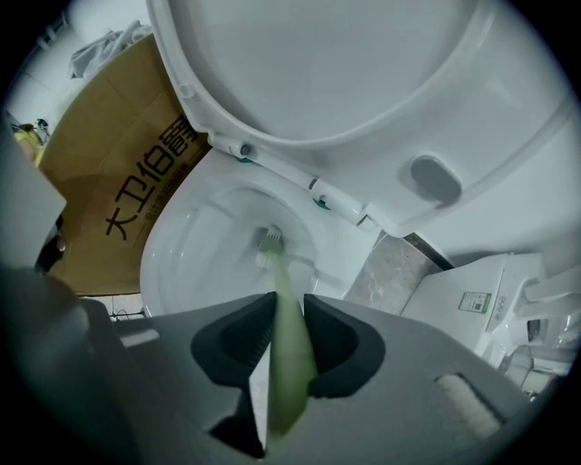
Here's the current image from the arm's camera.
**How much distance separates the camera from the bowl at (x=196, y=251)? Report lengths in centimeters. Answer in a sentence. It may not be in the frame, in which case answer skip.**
The depth at the bowl at (x=196, y=251) is 29.9 centimetres.

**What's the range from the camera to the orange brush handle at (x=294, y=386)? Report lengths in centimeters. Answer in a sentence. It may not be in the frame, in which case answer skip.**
skip

